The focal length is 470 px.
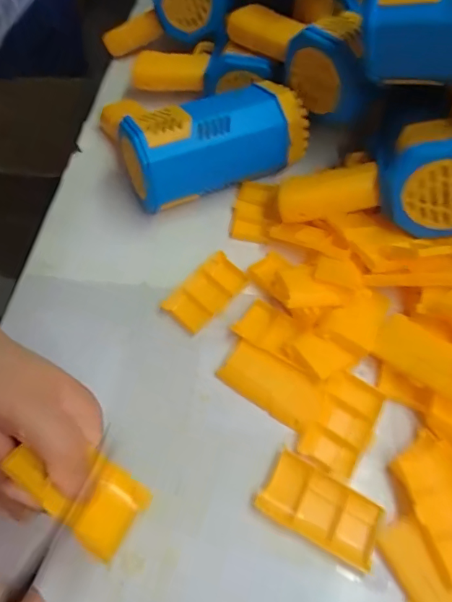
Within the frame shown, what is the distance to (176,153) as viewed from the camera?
1.150ft

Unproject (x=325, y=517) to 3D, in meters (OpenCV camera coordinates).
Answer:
(0.055, 0.119, 0.291)

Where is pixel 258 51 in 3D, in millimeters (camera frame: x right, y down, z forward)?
(30, -236, 414)

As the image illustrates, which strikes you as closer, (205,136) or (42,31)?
(205,136)

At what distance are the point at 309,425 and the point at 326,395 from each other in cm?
2.3

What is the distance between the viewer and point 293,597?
0.273 m

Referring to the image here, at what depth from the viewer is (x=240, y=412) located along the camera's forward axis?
321 mm

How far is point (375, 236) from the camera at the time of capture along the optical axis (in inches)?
14.12

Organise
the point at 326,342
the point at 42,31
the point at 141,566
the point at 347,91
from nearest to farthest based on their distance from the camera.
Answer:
the point at 141,566
the point at 326,342
the point at 347,91
the point at 42,31

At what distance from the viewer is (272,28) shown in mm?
397

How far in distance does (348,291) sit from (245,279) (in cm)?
7.7

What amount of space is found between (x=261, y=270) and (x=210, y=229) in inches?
2.65

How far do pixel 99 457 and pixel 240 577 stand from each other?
0.104m

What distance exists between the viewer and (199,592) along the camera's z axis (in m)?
0.272

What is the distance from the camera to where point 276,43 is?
399mm

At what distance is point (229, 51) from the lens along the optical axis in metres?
0.426

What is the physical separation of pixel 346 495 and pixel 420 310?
13.1cm

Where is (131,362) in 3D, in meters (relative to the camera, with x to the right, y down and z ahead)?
(-0.067, 0.040, 0.334)

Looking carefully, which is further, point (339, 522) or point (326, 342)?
point (326, 342)

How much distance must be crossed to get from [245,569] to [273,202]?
10.57 inches

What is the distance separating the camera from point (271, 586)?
0.904ft

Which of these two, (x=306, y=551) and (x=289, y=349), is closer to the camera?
(x=306, y=551)

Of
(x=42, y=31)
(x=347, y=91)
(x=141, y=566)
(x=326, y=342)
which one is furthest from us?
(x=42, y=31)
